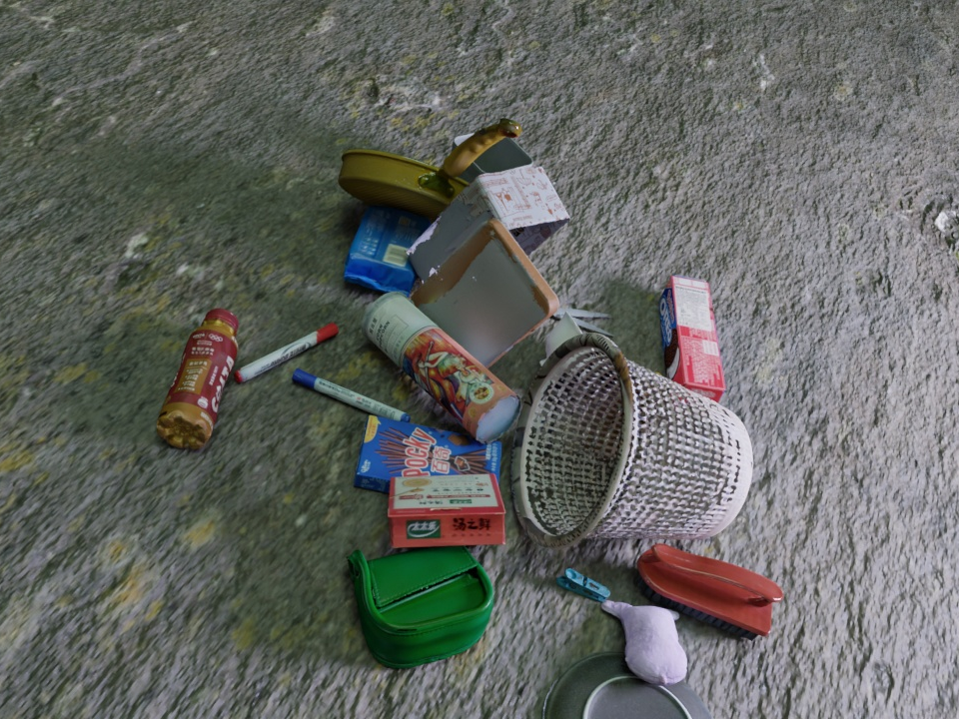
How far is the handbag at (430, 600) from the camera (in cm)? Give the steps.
Edges: (356, 603), (494, 603)
Physical size ~ 13.4 cm
Apparent size = 494 - 356 = 138 px
Focal length ~ 920 px
Distance = focal length * physical size / apparent size = 920 * 13.4 / 138 = 89.3 cm
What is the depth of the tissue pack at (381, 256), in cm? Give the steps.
Edges: (396, 209), (376, 291)
Physical size ~ 11.3 cm
Apparent size = sqrt((396 - 376)**2 + (291 - 209)**2) = 84 px
Distance = focal length * physical size / apparent size = 920 * 11.3 / 84 = 123.8 cm
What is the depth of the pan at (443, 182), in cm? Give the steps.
Edges: (339, 171), (521, 133)
Physical size ~ 23.3 cm
Apparent size = sqrt((521 - 339)**2 + (171 - 133)**2) = 186 px
Distance = focal length * physical size / apparent size = 920 * 23.3 / 186 = 115.2 cm
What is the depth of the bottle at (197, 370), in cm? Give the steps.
Edges: (224, 309), (178, 448)
Physical size ~ 16.3 cm
Apparent size = sqrt((224 - 178)**2 + (448 - 309)**2) = 146 px
Distance = focal length * physical size / apparent size = 920 * 16.3 / 146 = 102.7 cm
